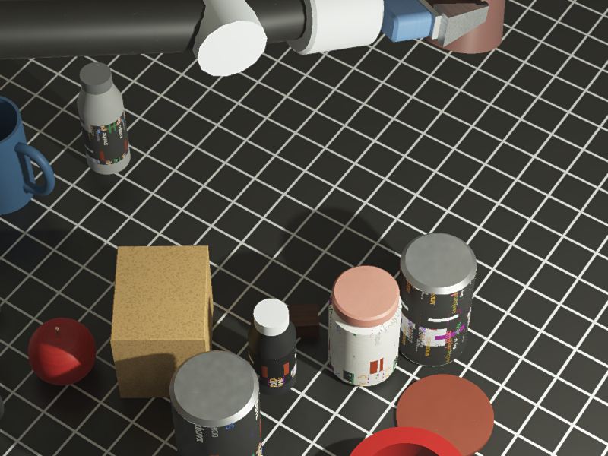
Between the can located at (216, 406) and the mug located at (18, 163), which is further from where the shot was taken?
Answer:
mug
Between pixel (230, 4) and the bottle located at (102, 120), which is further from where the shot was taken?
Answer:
bottle located at (102, 120)
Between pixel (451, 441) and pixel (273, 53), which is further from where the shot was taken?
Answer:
pixel (273, 53)
